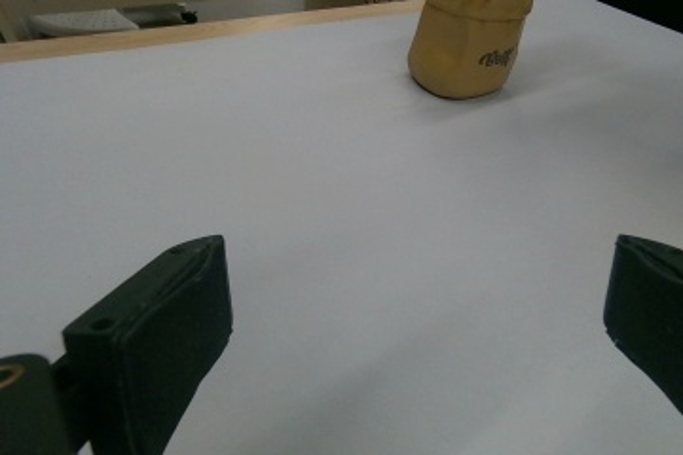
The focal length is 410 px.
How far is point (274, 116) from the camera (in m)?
0.278
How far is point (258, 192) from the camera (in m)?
0.222
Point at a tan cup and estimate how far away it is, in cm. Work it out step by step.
Location: (463, 50)
Endpoints: (408, 50), (516, 50)
Span in the image = 516 − 408 = 108 px
True span ≈ 8.2 cm
Depth = focal length × true span / span in the image = 410 × 8.2 / 108 = 31.1 cm
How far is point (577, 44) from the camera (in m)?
0.441
